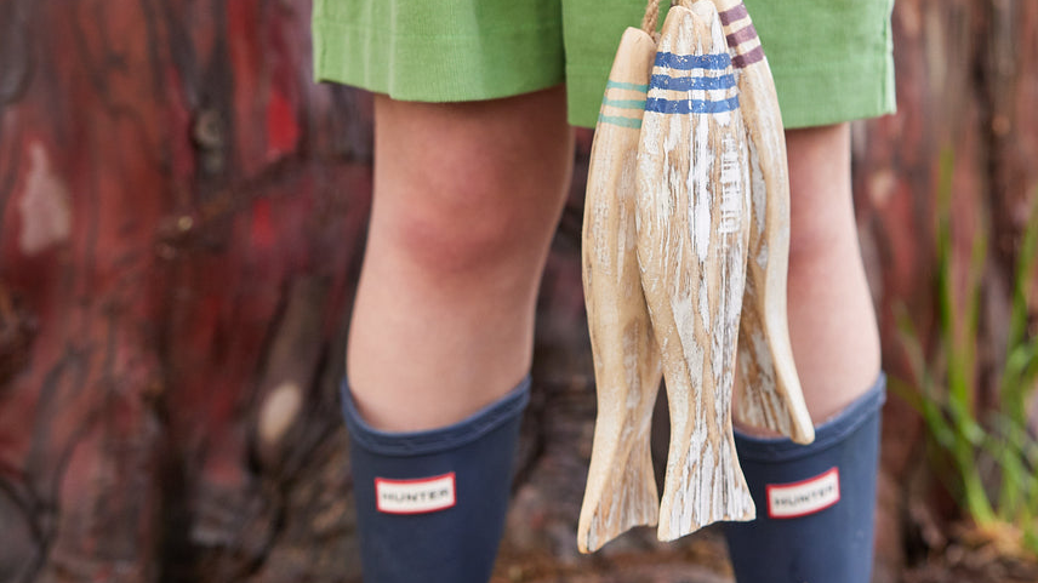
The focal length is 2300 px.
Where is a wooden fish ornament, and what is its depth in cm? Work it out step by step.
Location: (695, 258)
Edges: (690, 6), (702, 523)
Apparent size = √((702 − 690)² + (523 − 6)²) = 517 px
True size ≈ 18.8 cm
Depth = focal length × true size / apparent size = 2300 × 18.8 / 517 = 83.6 cm
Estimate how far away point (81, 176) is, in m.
1.155
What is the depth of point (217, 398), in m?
1.180
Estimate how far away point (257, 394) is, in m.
1.184
